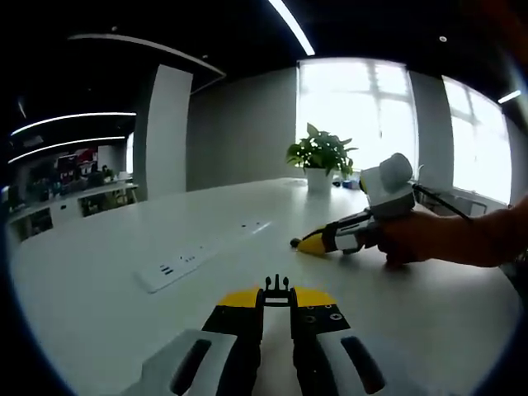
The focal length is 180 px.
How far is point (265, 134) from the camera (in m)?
2.313
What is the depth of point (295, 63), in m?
1.943
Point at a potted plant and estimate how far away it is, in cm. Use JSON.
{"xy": [322, 154], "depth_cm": 78.3}
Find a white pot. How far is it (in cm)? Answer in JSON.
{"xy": [319, 183], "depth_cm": 84.4}
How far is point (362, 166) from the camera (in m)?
1.942
